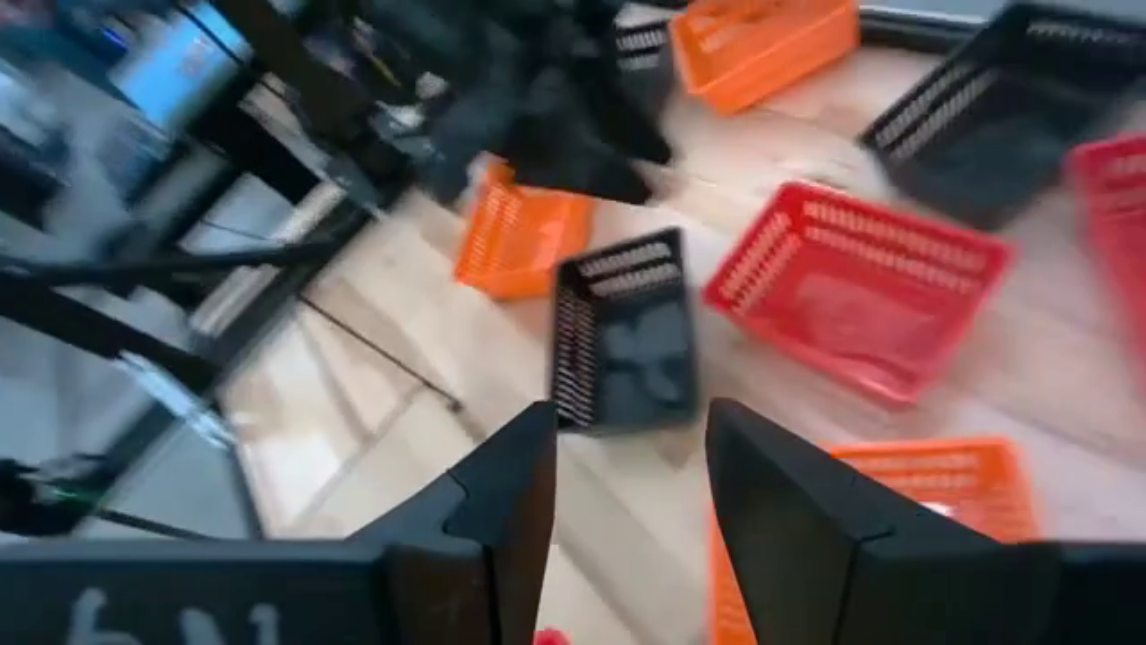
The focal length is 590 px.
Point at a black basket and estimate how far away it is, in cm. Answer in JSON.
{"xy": [622, 359], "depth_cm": 48.6}
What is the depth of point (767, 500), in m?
0.078
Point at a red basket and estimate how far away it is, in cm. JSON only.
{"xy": [853, 280], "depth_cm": 42.3}
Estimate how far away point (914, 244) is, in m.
0.378
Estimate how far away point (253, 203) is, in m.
1.110
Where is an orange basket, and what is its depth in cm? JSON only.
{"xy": [742, 38], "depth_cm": 58.7}
